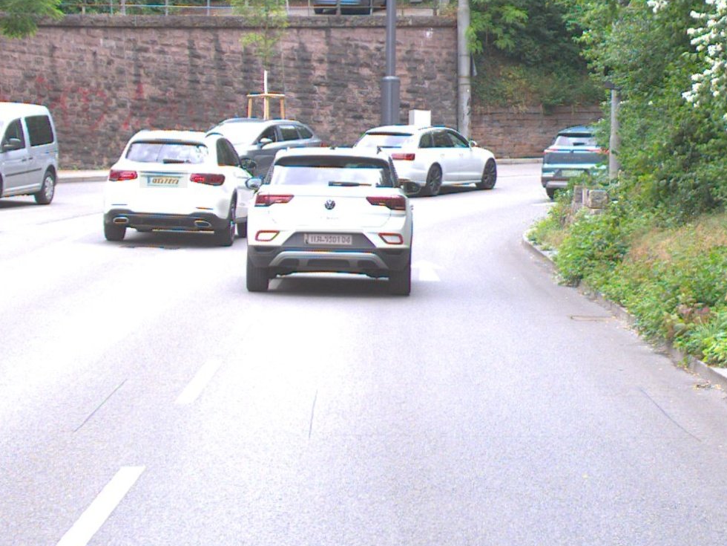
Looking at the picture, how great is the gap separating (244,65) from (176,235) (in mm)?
28831

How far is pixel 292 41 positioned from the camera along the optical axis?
212ft

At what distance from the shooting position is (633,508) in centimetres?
1147

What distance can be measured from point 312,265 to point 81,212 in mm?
17938

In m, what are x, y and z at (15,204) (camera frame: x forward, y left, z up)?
(44.32, 6.04, 1.18)

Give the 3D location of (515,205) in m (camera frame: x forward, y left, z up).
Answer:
(51.09, -3.05, 1.35)

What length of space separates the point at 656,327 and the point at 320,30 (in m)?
49.0

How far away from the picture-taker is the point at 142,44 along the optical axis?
63899 mm

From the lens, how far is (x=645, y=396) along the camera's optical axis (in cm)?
1688

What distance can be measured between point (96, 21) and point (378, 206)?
37.4 meters

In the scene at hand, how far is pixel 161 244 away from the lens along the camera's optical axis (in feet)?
120

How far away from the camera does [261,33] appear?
221 feet

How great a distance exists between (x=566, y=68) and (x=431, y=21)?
555 cm

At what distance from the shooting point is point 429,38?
71366 mm

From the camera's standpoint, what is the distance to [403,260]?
26.2 metres

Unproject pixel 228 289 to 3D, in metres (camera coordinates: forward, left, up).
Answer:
(27.14, 1.44, -0.17)

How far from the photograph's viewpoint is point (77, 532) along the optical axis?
419 inches
